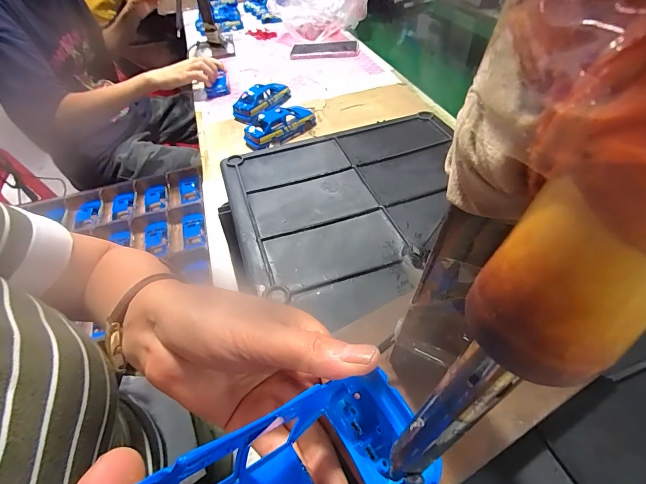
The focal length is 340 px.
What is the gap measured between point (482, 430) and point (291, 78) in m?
0.768

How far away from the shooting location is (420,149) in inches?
14.85

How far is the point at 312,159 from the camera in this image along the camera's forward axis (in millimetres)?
377

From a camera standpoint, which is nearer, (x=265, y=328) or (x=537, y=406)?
(x=265, y=328)

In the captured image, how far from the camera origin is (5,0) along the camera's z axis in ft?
2.288

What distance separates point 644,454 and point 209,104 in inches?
30.11

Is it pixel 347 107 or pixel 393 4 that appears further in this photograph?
pixel 393 4

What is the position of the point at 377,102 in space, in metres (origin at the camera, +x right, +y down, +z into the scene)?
(0.106, -0.272, 0.654)

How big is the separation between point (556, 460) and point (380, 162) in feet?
0.941

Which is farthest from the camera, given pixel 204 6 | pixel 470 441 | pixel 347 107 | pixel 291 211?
pixel 204 6

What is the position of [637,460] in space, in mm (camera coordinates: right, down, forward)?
(171, 118, 182)

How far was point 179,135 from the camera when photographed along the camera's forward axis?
3.869 ft

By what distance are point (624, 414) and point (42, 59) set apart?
107.2 cm

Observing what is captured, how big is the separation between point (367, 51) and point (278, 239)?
2.389 ft

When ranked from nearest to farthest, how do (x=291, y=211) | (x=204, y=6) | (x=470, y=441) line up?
(x=470, y=441) → (x=291, y=211) → (x=204, y=6)

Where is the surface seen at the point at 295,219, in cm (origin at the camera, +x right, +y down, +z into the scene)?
(-2.6, -2.2, 31.7)

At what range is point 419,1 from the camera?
107.4 cm

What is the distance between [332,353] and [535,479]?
141 mm

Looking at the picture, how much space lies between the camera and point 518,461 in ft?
0.605

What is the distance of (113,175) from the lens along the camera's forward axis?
937mm

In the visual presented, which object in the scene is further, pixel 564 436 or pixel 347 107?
pixel 347 107

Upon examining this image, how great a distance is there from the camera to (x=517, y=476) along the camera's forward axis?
18.0 cm

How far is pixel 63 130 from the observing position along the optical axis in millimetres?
892
